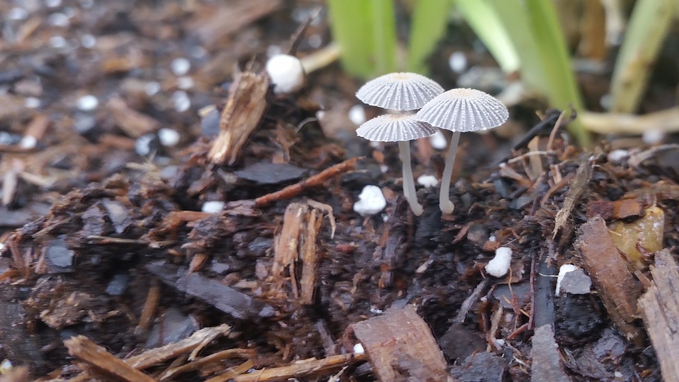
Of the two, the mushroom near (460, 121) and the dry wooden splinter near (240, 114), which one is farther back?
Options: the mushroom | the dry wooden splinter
the dry wooden splinter
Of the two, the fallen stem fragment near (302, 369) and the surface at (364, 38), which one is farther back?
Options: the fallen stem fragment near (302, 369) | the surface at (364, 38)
the surface at (364, 38)
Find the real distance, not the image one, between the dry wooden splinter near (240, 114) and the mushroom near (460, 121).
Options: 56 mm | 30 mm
56 mm
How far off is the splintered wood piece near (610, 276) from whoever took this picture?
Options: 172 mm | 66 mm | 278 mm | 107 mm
107 mm
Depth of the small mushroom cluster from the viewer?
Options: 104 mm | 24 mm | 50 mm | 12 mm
104 mm
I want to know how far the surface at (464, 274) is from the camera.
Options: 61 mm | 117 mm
117 mm
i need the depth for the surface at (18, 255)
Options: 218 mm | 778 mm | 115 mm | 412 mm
115 mm
